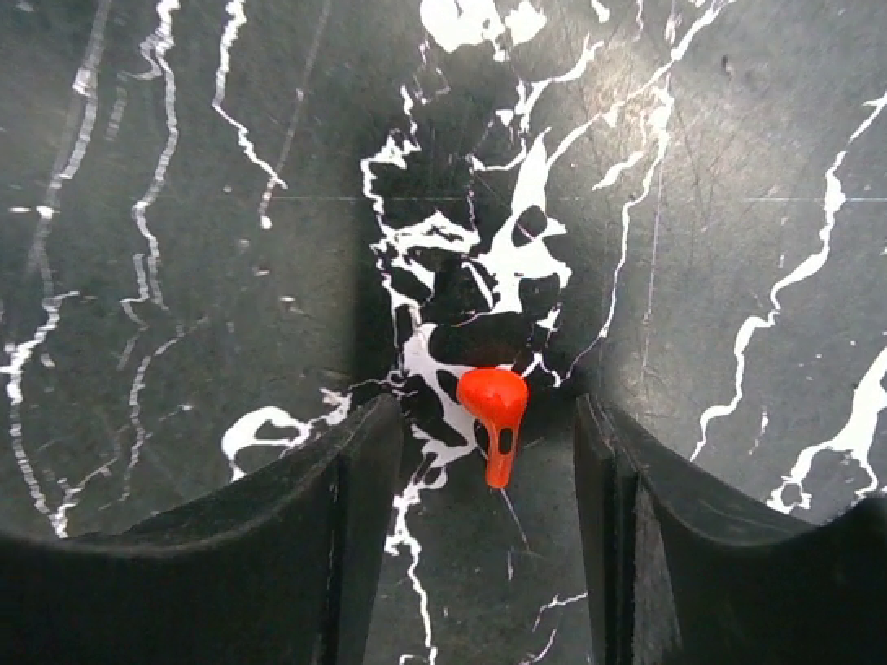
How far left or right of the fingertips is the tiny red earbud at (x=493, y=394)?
right 2 mm

